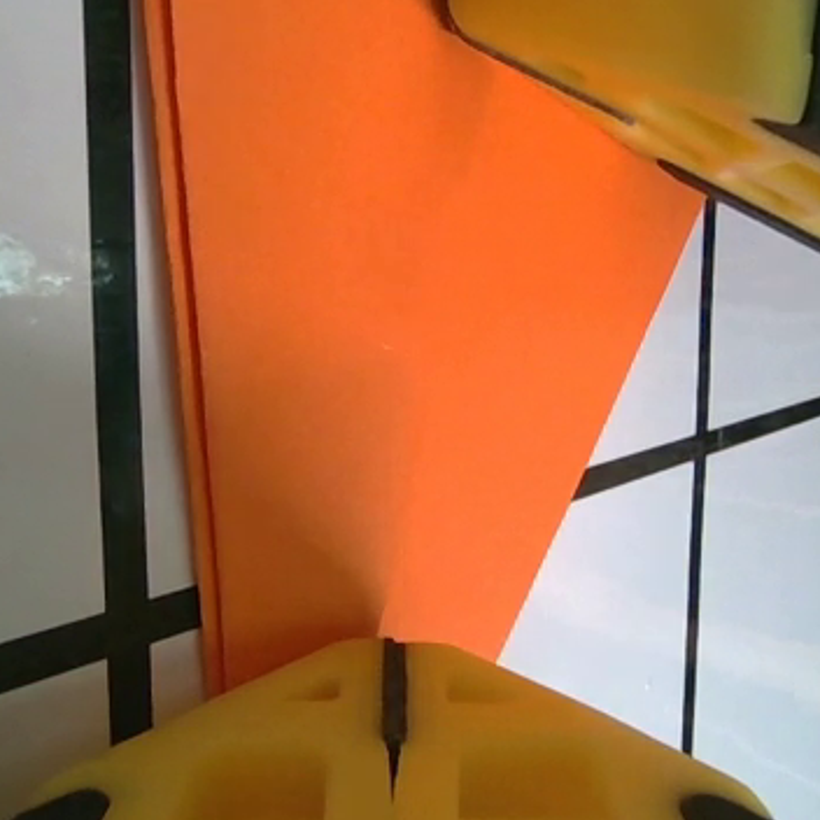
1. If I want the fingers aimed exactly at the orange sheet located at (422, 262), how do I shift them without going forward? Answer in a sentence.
The lateral and vertical move bringing the gripper in line with the orange sheet is 0.1 inches to the right and 1.5 inches up.
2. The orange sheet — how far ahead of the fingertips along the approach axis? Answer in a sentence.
Along where the gripper points, the separation between its tips and the orange sheet is 0.9 inches.
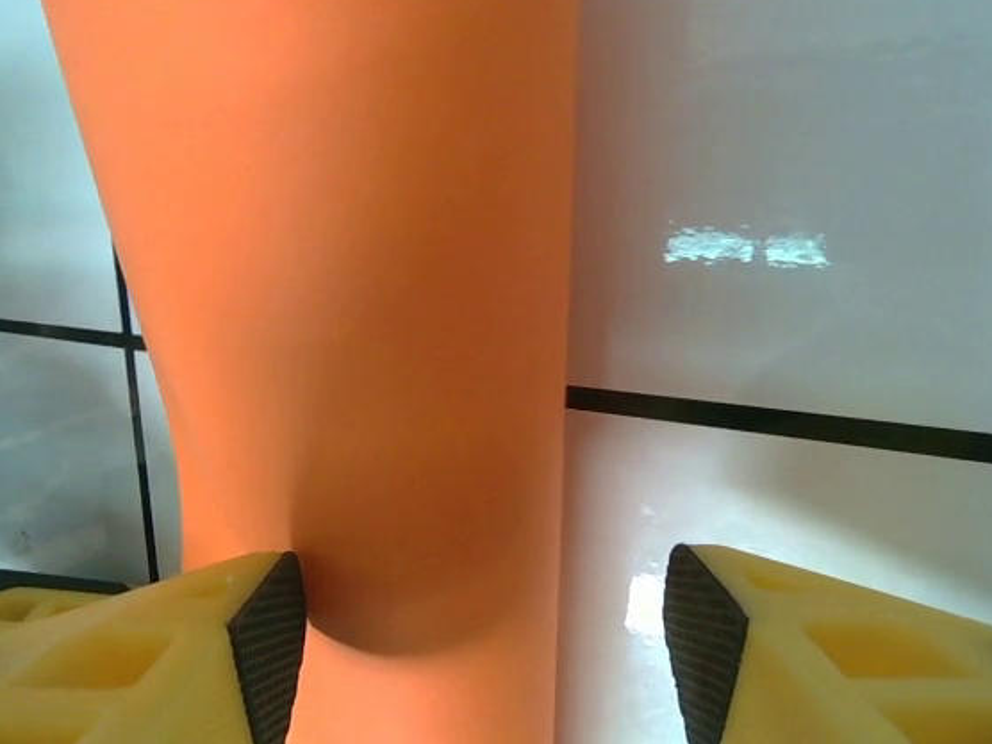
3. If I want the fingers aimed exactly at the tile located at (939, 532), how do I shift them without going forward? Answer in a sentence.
The lateral and vertical move bringing the gripper in line with the tile located at (939, 532) is 2.4 inches to the right and 0.2 inches up.
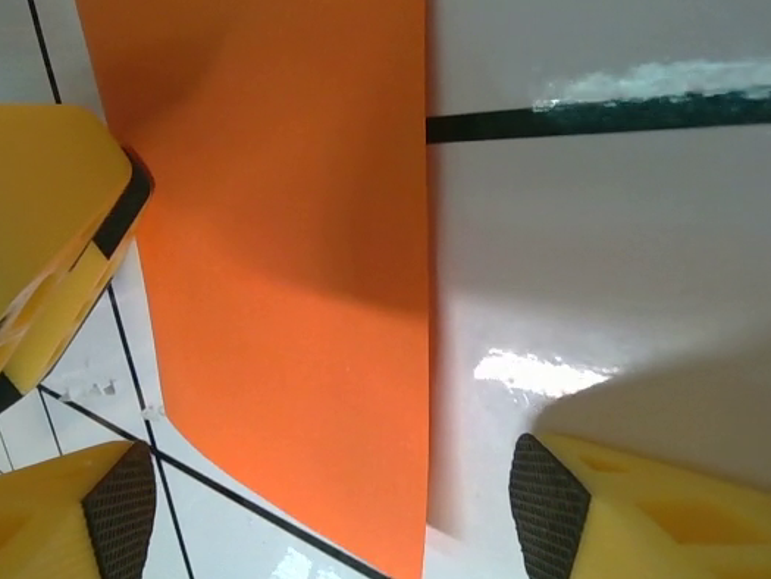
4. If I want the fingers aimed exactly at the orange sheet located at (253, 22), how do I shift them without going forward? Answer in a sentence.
The lateral and vertical move bringing the gripper in line with the orange sheet is 0.6 inches to the left and 2.5 inches up.
